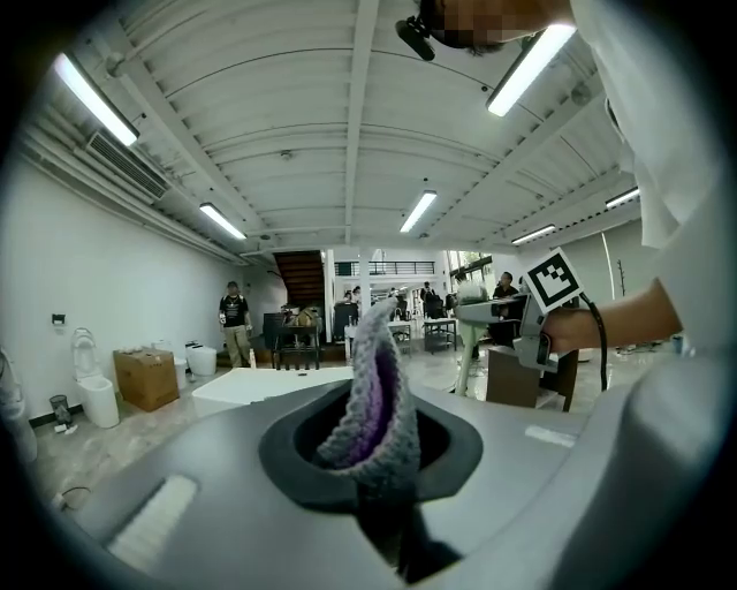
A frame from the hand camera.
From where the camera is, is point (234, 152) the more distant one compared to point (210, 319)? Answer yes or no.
No.
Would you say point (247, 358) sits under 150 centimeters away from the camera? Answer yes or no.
No.
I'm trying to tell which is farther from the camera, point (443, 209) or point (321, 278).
Point (321, 278).
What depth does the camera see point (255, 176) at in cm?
175 centimeters.
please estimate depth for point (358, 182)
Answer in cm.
220 centimeters.
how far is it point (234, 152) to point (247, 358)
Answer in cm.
339 centimeters.
